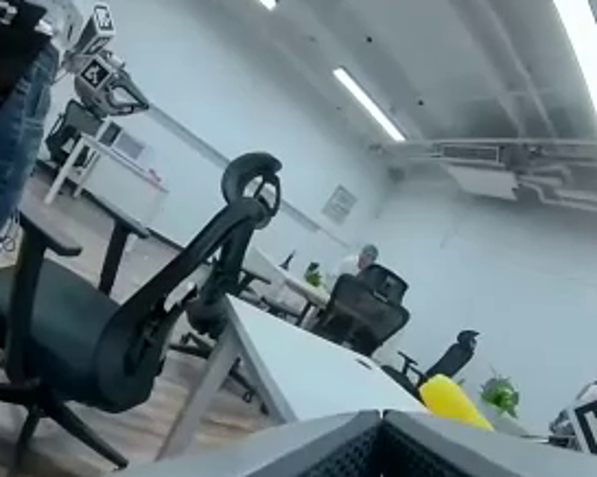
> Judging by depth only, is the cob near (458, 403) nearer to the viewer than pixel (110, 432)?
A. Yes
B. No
A
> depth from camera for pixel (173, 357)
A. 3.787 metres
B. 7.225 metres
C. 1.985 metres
C
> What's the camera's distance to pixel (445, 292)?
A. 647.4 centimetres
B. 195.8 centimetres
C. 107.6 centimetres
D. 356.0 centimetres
D
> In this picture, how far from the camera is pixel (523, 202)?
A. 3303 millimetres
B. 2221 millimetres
A
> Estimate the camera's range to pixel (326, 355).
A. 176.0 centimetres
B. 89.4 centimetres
B
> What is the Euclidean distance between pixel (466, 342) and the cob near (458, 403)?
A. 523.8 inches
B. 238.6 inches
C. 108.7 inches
C
